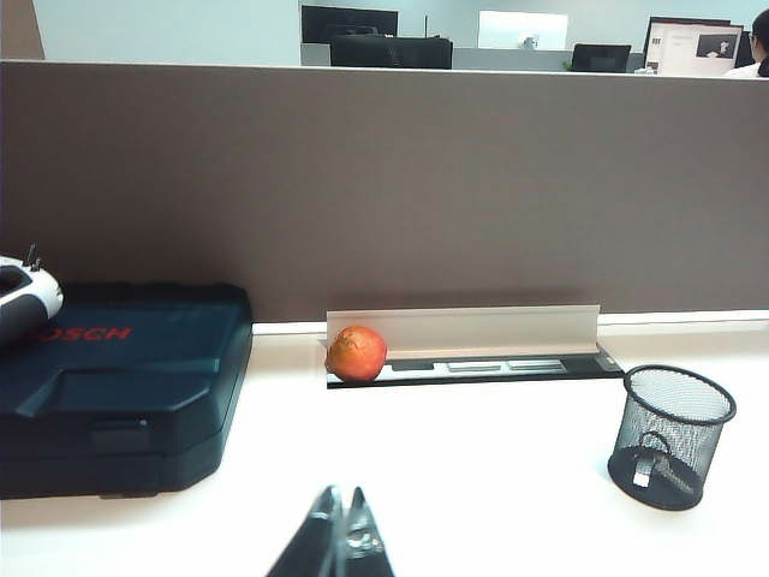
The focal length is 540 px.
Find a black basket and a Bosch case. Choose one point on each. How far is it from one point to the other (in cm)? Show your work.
Black basket: at (657, 463), depth ≈ 47.5 cm
Bosch case: at (118, 396), depth ≈ 46.4 cm
Offset across the image ≈ 46.6 cm
Depth offset = 47.5 − 46.4 = 1.1 cm
Total distance = √(offset across the image² + depth offset²) = √(46.6² + 1.1²) = 46.6 cm
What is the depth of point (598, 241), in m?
0.735
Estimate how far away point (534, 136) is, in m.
0.662
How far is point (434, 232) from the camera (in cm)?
70.3
